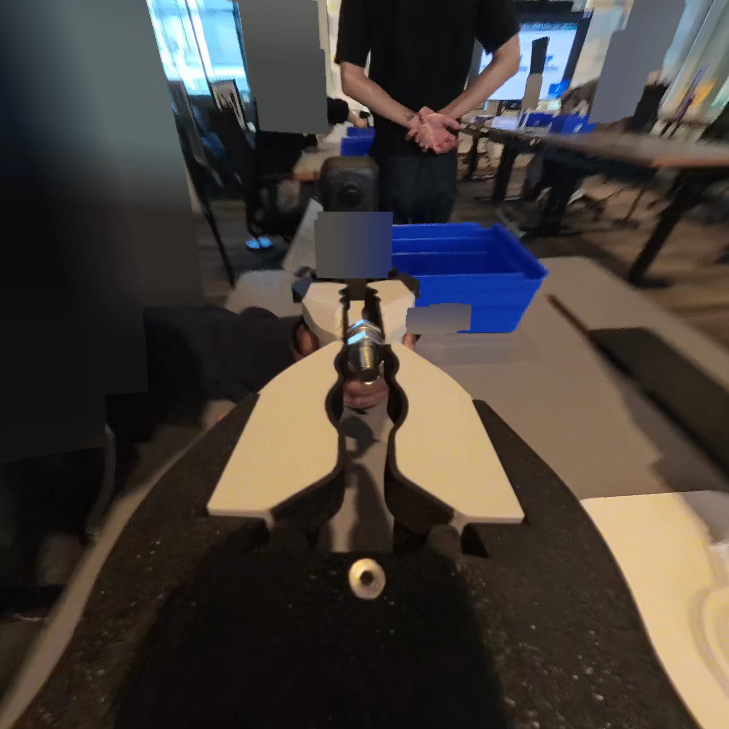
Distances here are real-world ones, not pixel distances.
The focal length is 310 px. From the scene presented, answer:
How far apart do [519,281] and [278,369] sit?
12.89 inches

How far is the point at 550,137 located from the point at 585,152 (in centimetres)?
32.6

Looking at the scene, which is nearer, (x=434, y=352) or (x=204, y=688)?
(x=204, y=688)

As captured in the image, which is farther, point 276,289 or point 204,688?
point 276,289

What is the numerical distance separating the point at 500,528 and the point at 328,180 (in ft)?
0.792

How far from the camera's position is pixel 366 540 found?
0.258m

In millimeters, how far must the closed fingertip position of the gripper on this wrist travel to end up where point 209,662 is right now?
116

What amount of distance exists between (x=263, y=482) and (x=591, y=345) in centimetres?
52.7

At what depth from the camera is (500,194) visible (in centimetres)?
366.1

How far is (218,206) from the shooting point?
3.892m

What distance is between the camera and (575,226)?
3.078 m

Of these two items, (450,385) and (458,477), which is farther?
(450,385)

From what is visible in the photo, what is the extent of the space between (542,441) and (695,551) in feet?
0.430

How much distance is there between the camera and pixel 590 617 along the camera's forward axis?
1.96 inches

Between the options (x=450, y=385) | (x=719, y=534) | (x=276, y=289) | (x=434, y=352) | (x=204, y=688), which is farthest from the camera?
(x=276, y=289)

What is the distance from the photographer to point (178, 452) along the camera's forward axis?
322 millimetres

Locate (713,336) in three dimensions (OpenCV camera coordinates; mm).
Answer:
(1964, -159, 1720)

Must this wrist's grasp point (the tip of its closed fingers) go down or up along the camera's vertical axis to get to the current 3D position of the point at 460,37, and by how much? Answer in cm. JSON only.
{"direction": "up", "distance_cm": 100.3}

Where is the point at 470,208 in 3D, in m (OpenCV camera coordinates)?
(1.238, -1.823, 3.568)

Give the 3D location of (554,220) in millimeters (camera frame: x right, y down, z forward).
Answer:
(1729, -1313, 2788)

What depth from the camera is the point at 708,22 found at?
13.997 ft

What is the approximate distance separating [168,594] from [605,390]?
1.547 ft

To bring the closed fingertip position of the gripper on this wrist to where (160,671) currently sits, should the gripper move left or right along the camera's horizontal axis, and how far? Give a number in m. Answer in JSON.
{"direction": "left", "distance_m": 0.028}

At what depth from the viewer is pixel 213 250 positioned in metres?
2.740

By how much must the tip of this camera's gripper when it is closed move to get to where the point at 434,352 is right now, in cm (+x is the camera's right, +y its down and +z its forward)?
(10.0, -0.9, 29.9)

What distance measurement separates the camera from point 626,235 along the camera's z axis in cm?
288.9

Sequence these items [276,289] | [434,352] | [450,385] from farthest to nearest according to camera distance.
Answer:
[276,289] → [434,352] → [450,385]
